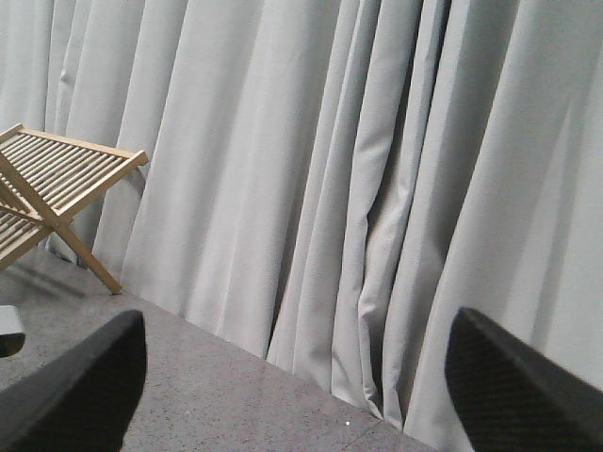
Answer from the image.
Operator: Depth comparison between the surface at (236, 84) and the surface at (586, 236): which is farther?
Robot: surface at (236, 84)
Operator: Depth comparison between the surface at (575, 422) and the surface at (202, 129): which is farther?
Robot: surface at (202, 129)
Operator: Depth comparison between the surface at (190, 395) and the surface at (287, 167): which is farther?
Robot: surface at (287, 167)
